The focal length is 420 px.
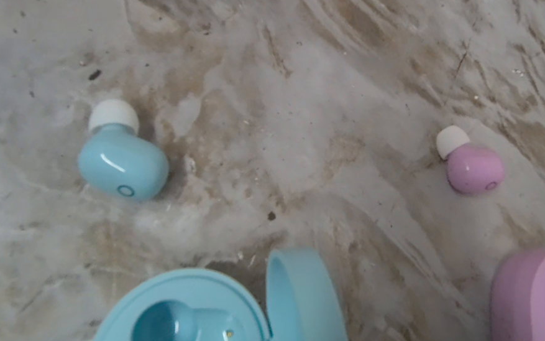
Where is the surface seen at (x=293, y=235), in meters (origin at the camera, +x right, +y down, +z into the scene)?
(0.008, 0.019, 0.134)

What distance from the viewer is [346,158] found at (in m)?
0.14

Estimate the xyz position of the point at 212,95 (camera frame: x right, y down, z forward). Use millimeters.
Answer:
(-18, -22, 138)

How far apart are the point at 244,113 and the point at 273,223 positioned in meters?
0.03

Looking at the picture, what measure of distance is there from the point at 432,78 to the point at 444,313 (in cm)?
8.2

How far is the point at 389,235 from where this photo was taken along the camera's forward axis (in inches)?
5.53

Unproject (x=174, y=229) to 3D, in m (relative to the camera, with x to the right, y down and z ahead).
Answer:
(-0.027, 0.016, 0.128)

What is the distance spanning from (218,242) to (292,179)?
0.03 meters

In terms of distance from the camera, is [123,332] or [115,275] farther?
[115,275]

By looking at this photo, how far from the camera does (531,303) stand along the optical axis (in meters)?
0.12

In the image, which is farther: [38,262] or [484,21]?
[484,21]

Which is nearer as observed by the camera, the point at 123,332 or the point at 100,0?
the point at 123,332

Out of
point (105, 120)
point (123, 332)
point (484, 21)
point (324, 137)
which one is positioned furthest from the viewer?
point (484, 21)

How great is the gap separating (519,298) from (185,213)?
10.7cm

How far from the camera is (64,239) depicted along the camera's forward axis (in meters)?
0.12

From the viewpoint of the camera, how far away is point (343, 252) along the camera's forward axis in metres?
0.14

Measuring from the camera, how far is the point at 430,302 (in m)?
0.14

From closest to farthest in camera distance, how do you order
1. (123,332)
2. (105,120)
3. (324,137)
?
(123,332) < (105,120) < (324,137)

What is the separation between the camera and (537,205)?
15.6cm

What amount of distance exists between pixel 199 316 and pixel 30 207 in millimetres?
54

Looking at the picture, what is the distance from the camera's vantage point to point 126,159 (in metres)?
0.12

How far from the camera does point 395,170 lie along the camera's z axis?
14.5 centimetres

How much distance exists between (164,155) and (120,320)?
1.63 inches
